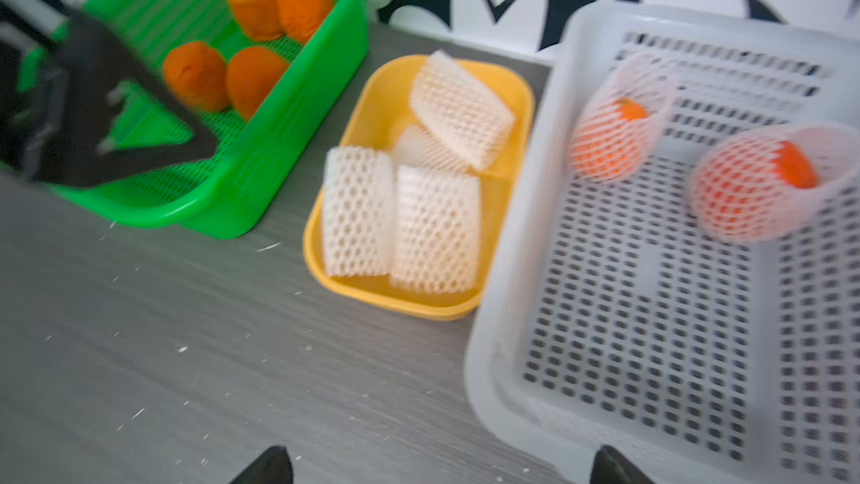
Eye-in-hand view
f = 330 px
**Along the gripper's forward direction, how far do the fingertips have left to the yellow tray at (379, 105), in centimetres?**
approx. 31.3 cm

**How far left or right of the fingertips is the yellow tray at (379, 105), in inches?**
left by 2.8 in

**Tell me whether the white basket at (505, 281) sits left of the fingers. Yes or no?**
no

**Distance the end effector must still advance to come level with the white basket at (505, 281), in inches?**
approx. 4.6 in

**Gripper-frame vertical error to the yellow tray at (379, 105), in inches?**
up by 3.2 in

